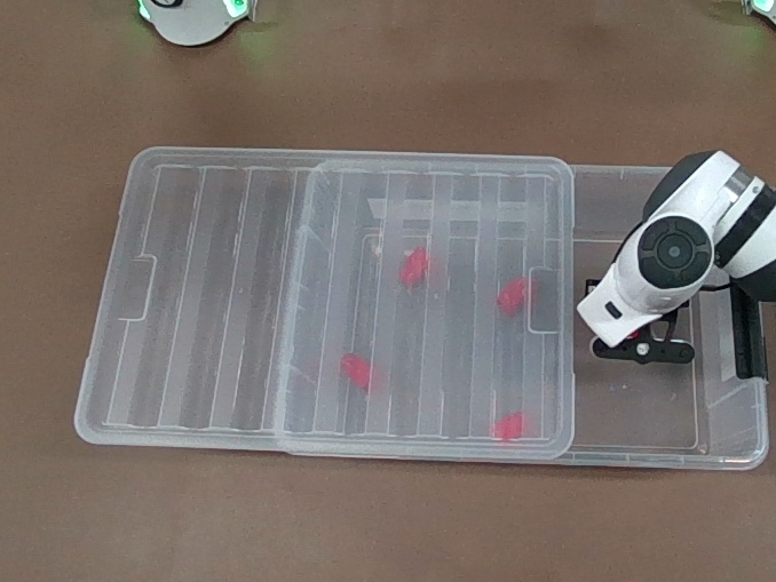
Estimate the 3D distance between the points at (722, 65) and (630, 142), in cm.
22.5
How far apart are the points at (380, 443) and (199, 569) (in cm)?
36.3
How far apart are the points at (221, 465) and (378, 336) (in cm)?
34.1
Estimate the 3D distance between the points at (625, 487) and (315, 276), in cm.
51.5
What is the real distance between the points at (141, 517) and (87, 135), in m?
0.643
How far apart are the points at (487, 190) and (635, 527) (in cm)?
50.5
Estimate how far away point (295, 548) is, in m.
1.013
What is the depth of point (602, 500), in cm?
102.6
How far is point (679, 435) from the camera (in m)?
1.052
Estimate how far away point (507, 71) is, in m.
1.263
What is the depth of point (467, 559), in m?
1.005
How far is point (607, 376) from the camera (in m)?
1.082
